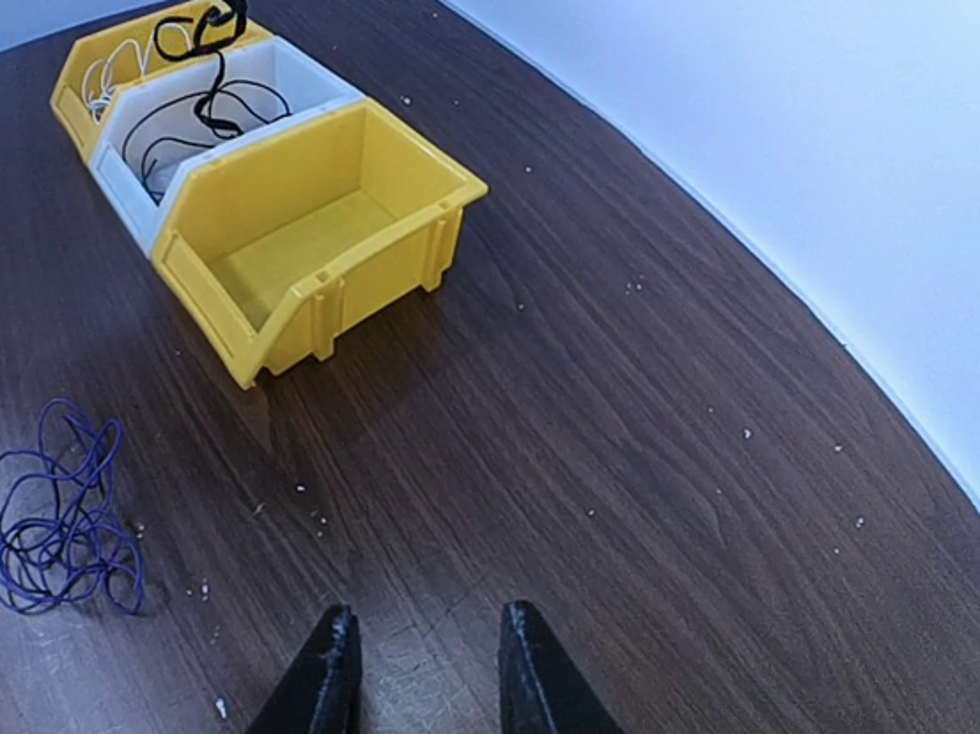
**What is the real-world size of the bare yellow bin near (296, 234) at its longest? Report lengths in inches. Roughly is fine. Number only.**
7

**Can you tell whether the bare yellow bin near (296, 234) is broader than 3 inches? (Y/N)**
Y

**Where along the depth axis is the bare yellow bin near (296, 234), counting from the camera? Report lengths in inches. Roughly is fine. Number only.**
16

